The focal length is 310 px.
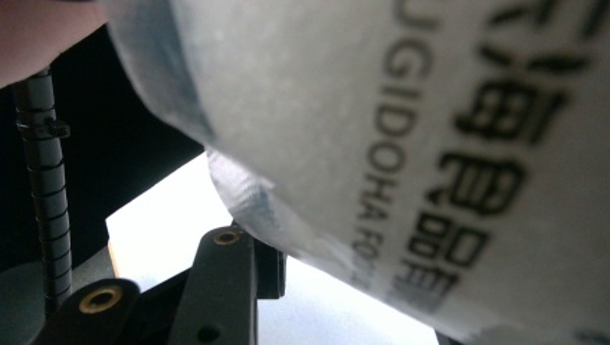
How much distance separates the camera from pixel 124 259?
31.9cm

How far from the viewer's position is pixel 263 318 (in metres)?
0.23

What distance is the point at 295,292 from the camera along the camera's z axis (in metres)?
0.24

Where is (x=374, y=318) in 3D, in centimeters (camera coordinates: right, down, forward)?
(4.7, 9.8, 20.9)

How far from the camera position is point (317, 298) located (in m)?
0.23

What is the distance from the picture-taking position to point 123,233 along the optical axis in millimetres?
345

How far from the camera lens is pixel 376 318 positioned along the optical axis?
8.23 inches

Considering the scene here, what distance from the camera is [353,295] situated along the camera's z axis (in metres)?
0.22

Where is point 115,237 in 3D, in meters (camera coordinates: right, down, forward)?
(-0.210, 0.073, 0.346)

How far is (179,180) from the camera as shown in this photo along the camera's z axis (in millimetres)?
375

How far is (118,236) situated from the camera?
345 mm

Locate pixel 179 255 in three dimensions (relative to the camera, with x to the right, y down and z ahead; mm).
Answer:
(-120, 79, 298)
